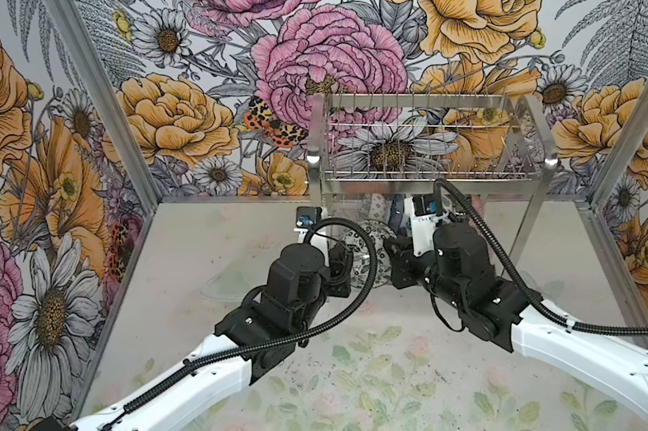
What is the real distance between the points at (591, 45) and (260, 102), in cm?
70.9
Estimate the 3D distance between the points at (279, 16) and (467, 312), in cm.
67.6
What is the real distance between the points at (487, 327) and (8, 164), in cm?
77.7
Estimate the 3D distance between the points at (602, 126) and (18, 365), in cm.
128.7
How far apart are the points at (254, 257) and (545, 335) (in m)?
0.733
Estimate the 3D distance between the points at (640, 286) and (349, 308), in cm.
87.9
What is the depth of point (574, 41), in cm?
95.1
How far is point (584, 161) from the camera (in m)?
1.203
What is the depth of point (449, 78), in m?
1.011
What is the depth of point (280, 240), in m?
1.137
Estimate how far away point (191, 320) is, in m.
0.999
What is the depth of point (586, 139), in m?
1.146
